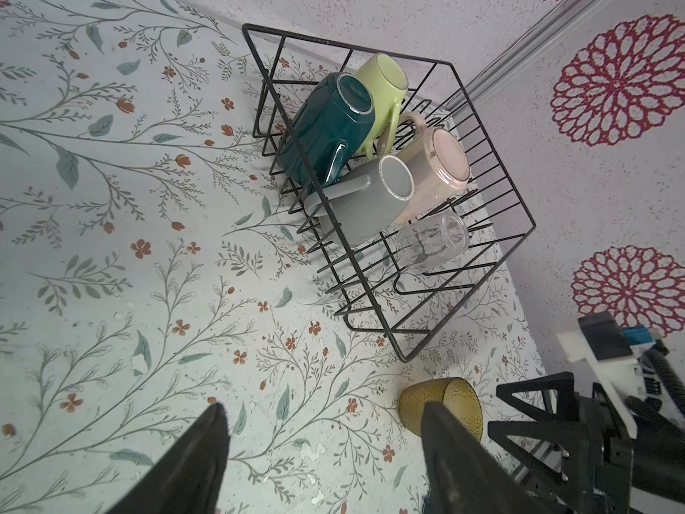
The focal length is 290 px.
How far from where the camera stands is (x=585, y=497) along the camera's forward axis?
25.0 centimetres

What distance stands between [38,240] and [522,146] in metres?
0.870

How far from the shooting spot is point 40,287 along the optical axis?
0.706ft

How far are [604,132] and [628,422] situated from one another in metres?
0.566

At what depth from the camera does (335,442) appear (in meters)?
0.320

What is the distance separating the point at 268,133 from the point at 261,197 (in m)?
0.082

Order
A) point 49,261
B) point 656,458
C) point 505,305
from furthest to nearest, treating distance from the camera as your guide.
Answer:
1. point 505,305
2. point 656,458
3. point 49,261

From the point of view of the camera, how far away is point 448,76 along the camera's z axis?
721mm

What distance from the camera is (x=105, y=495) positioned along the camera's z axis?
20.4 cm

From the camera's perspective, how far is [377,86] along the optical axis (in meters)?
0.369

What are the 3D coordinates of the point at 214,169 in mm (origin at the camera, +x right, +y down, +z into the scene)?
(-152, -97, 331)

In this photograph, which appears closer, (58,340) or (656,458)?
(58,340)

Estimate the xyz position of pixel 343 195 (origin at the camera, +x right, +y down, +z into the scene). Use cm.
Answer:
(-0.1, -6.2, 31.2)

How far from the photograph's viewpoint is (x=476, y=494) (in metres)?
0.068

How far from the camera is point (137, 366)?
0.237m

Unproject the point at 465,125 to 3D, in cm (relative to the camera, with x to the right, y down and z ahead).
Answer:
(33.7, -34.2, 81.0)

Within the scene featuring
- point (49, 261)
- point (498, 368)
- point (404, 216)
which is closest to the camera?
point (49, 261)

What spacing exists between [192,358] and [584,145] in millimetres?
799

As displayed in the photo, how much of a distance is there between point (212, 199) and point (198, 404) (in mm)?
198

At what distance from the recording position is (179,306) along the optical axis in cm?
26.9

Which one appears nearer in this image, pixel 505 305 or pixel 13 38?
pixel 13 38

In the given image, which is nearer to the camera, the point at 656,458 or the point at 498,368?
the point at 656,458

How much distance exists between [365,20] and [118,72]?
16.71 inches
